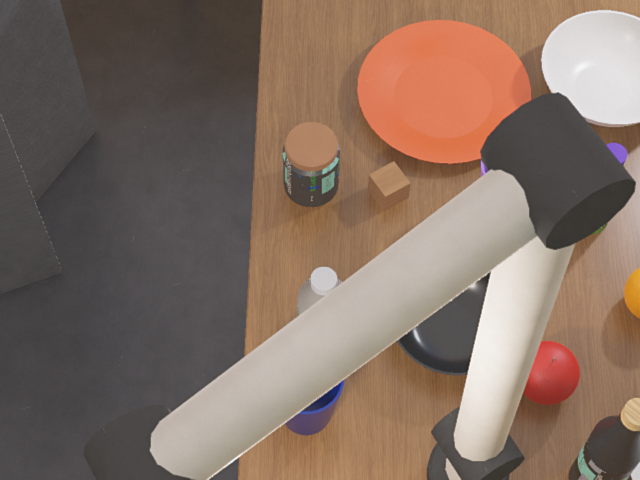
[INFO] depth to the cube near (388,186): 5.3 feet
[INFO] distance camera to the bowl near (597,66): 5.7 feet
[INFO] the jar near (311,164) depth from viewpoint: 5.1 feet
[INFO] closer to camera (pixel (542,100) vs the plate near (440,89)): pixel (542,100)
